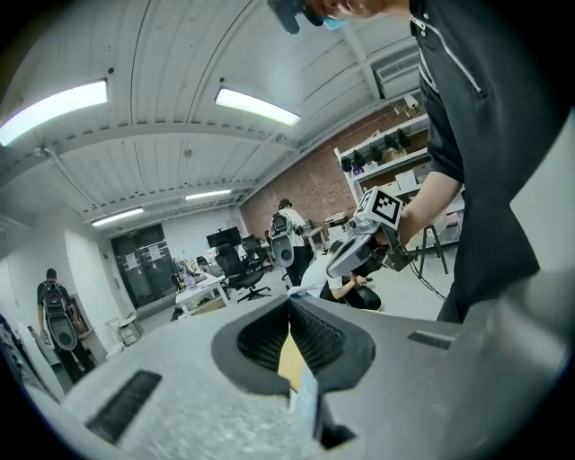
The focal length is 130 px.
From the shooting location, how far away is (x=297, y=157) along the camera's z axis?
3.212m

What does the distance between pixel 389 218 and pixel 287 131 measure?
3070 millimetres

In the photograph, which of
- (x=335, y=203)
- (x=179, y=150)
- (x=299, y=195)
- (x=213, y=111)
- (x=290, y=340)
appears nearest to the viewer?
(x=290, y=340)

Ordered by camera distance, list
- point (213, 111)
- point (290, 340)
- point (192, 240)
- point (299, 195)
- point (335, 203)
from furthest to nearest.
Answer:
point (192, 240) > point (299, 195) > point (335, 203) > point (213, 111) > point (290, 340)

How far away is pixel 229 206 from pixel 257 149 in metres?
3.300

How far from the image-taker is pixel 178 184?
273.3 centimetres

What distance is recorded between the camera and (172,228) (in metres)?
3.828

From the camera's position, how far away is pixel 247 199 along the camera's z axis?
4990 millimetres

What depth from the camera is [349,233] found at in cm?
243.6

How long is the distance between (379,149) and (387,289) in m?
1.949

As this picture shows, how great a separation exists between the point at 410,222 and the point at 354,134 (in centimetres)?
305.0

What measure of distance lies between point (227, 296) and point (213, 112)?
349.9 centimetres

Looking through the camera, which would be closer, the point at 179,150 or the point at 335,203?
the point at 179,150

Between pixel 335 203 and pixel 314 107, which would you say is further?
pixel 335 203

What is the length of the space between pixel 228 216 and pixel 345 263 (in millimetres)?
5690

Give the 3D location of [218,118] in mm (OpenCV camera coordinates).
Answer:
(-1023, -1648, 1546)

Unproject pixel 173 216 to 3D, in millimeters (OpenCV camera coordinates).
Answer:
(-3785, -404, 3720)

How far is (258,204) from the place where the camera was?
494.5cm

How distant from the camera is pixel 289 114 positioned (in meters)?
1.558

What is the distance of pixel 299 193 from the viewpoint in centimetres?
362.5

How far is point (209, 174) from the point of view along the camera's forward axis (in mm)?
3023

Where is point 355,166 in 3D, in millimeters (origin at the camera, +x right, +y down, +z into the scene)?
(1124, -1044, 2010)

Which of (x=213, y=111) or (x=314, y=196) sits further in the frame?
(x=314, y=196)
